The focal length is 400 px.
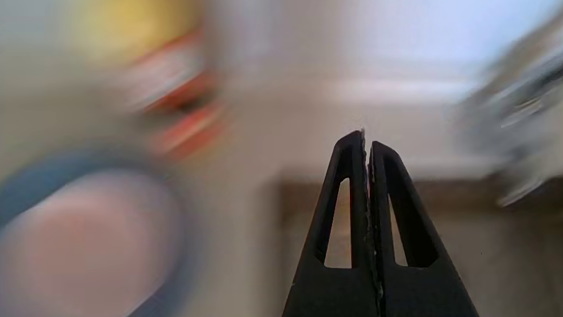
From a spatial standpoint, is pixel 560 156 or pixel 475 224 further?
pixel 475 224

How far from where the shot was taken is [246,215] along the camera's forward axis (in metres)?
0.41

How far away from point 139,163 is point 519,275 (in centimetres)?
58.9

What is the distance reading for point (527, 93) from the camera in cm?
35.8

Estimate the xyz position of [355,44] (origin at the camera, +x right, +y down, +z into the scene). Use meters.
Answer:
(0.074, -0.112, 0.392)

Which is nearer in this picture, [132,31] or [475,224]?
[132,31]

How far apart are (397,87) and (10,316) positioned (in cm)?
43.1

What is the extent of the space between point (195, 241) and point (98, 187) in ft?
0.35

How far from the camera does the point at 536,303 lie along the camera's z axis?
0.58 m

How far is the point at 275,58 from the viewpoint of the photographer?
409mm

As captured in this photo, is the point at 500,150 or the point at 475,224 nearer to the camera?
the point at 500,150

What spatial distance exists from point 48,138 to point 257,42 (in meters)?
0.23

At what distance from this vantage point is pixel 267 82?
0.44m

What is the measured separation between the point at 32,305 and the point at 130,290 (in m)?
0.08

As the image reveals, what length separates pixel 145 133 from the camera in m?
0.43

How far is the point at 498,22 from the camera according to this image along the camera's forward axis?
359 mm

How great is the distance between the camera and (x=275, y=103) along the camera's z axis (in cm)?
45.3

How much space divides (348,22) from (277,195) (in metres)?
0.18

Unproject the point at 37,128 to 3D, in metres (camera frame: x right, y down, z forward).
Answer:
(-0.242, -0.030, 0.426)

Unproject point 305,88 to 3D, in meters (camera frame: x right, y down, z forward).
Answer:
(0.028, -0.079, 0.454)

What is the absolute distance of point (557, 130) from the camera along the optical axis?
0.45 m
